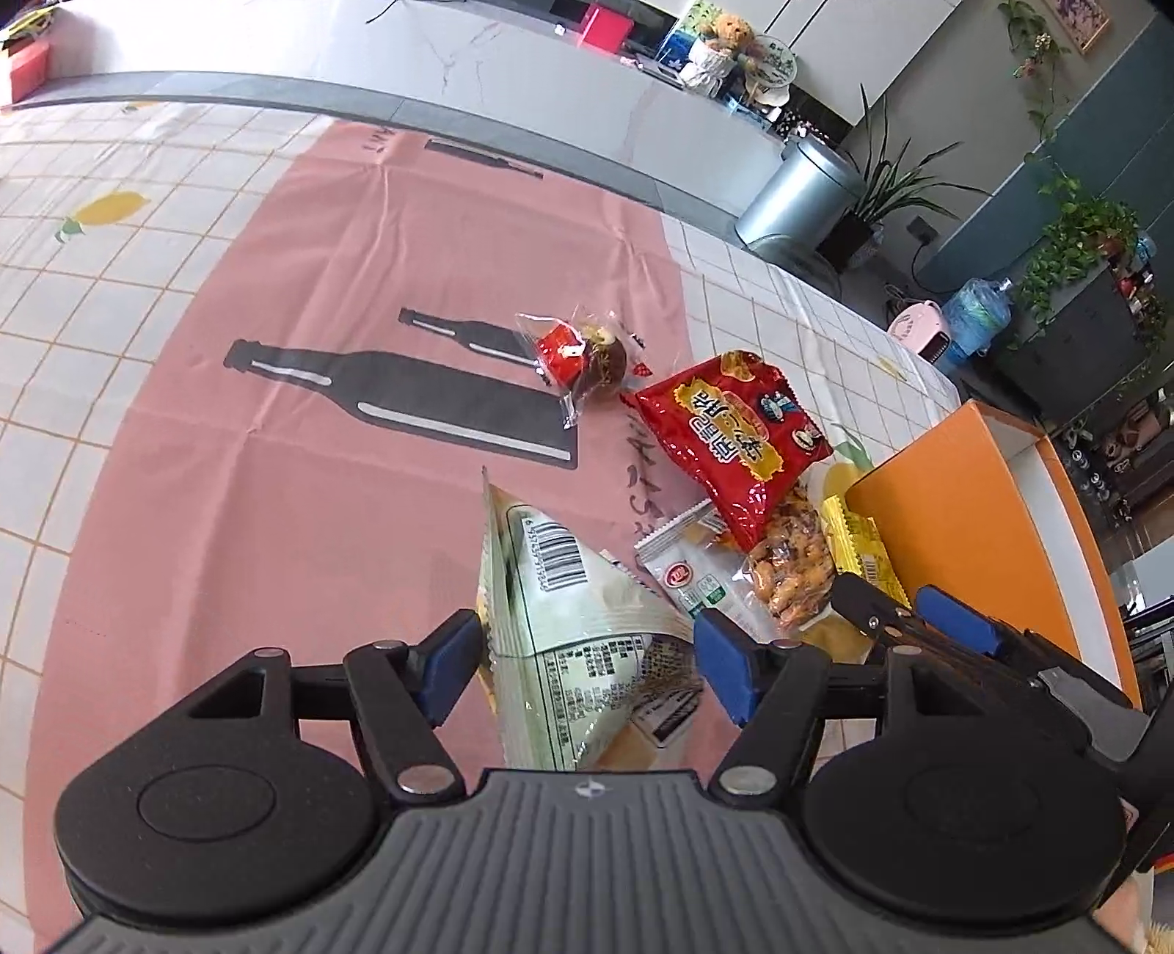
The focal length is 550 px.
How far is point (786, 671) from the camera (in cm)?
8.9
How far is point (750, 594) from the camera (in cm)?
24.9
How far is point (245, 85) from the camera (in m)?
0.953
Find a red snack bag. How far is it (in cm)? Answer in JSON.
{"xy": [727, 419], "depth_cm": 25.9}
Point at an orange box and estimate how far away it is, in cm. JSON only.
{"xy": [976, 511], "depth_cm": 25.5}
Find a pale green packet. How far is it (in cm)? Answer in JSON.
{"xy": [588, 664], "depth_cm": 12.2}
